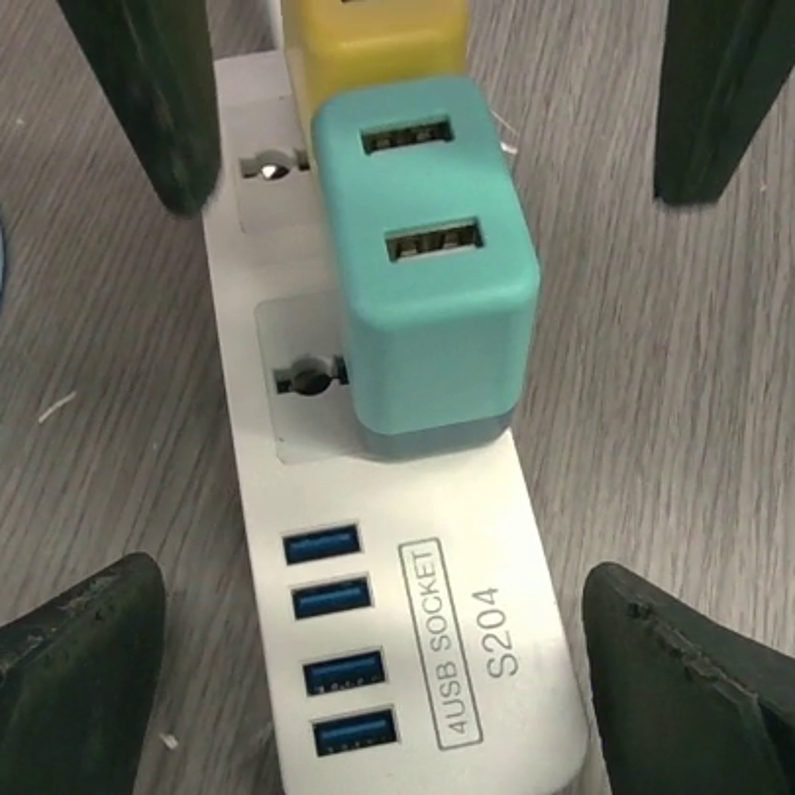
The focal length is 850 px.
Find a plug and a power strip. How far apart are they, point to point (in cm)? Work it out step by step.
Plug: pixel (436, 256), depth ~ 11.0 cm
Power strip: pixel (430, 725), depth ~ 13.0 cm
Gap across the image ~ 6.7 cm
Depth gap = 13.0 - 11.0 = 2.0 cm
Distance = sqrt(gap across the image**2 + depth gap**2) = sqrt(6.7**2 + 2.0**2) = 7.0 cm
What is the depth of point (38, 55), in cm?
22.3
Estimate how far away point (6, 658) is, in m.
0.096
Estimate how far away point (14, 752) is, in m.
0.089
